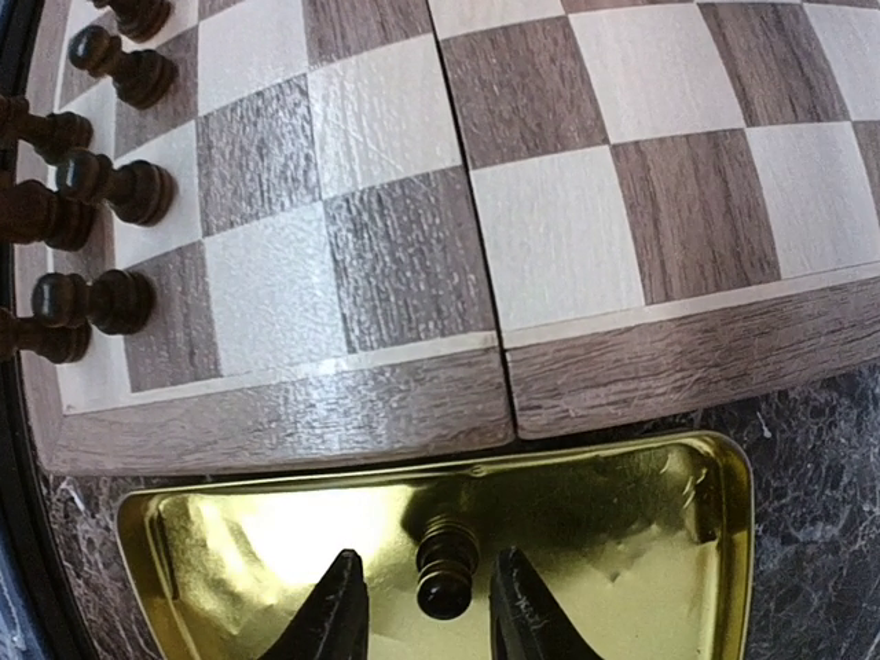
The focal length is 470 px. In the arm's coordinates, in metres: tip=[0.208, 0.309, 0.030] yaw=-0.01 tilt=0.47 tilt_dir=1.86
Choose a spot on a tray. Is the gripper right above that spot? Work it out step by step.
Tray: at (637, 530)
Going straight down, the gripper lands at: (429, 570)
Gap right in the picture ~ 0.049 m
Gap up in the picture ~ 0.002 m
Picture right, in the arm's axes = (cos(yaw), sin(yaw)) = (cos(-0.01), sin(-0.01)) = (1.000, -0.010)
Picture up, in the arm's axes = (-sin(yaw), cos(yaw)) = (0.010, 1.000)
Move = gap right * picture right + gap up * picture up = 0.049 * (1.000, -0.010) + 0.002 * (0.010, 1.000) = (0.049, 0.002) m
New position = tip + move = (0.208, 0.309) + (0.049, 0.002) = (0.257, 0.311) m
Length of the move = sqrt(0.049**2 + 0.002**2) = 0.049 m
Lined up (within 0.02 m)? 0.049 >= 0.02, so no
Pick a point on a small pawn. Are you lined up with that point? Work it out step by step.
Small pawn: at (142, 74)
Going straight down, the gripper lands at: (429, 570)
Gap right in the picture ~ -0.068 m
Gap up in the picture ~ 0.115 m
Picture right, in the arm's axes = (cos(yaw), sin(yaw)) = (cos(-0.01), sin(-0.01)) = (1.000, -0.010)
Picture up, in the arm's axes = (-sin(yaw), cos(yaw)) = (0.010, 1.000)
Move = gap right * picture right + gap up * picture up = -0.068 * (1.000, -0.010) + 0.115 * (0.010, 1.000) = (-0.067, 0.116) m
New position = tip + move = (0.208, 0.309) + (-0.067, 0.116) = (0.141, 0.425) m
Length of the move = sqrt((-0.067)**2 + 0.116**2) = 0.134 m
Lined up (within 0.02 m)? 0.134 >= 0.02, so no
